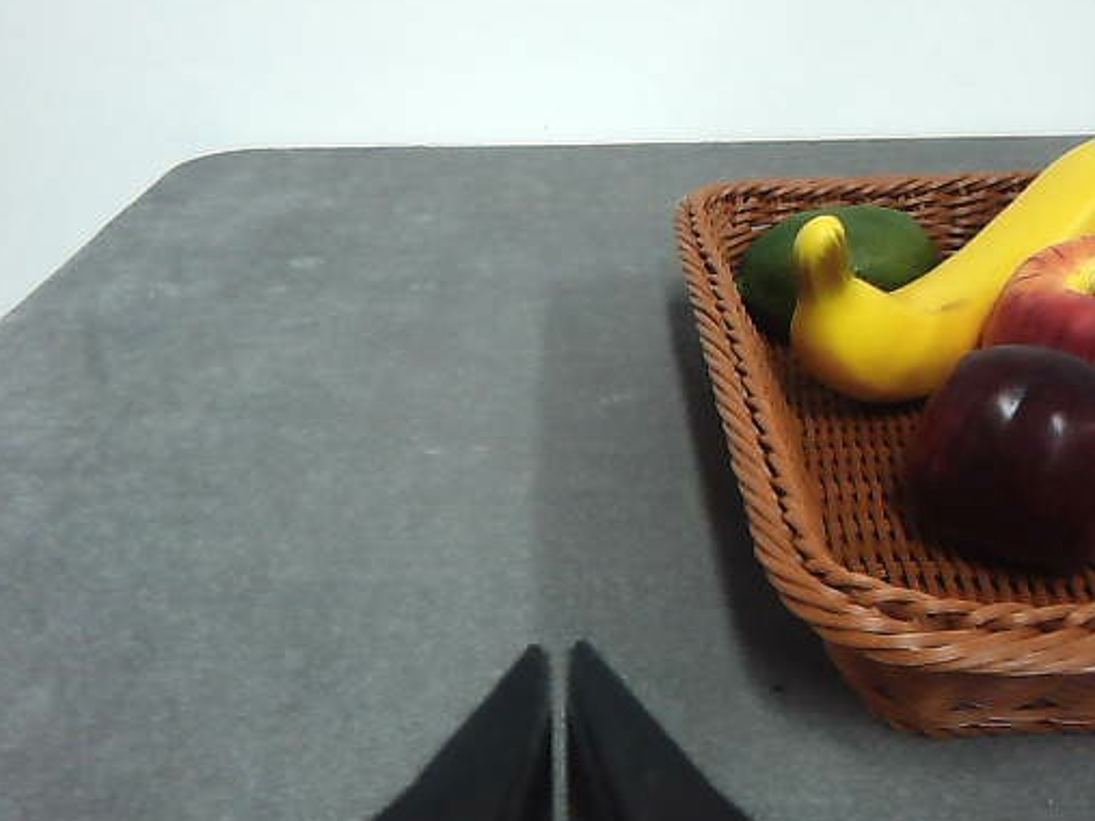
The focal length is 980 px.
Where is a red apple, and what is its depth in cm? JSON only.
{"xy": [1026, 448], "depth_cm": 26.5}
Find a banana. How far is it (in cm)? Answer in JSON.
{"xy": [882, 348], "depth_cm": 33.7}
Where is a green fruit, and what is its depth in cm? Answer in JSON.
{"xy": [893, 251], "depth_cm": 39.5}
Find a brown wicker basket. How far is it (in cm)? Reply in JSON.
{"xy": [955, 647], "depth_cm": 20.7}
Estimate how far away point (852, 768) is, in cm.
25.2
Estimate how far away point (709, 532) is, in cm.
33.2
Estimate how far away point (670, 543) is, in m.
0.328
